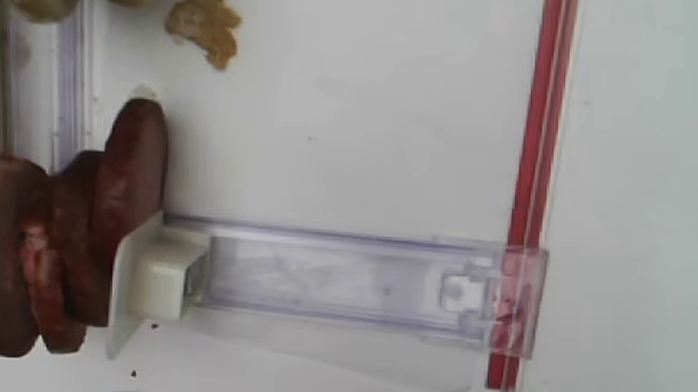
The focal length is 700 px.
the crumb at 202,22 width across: 2.4 cm
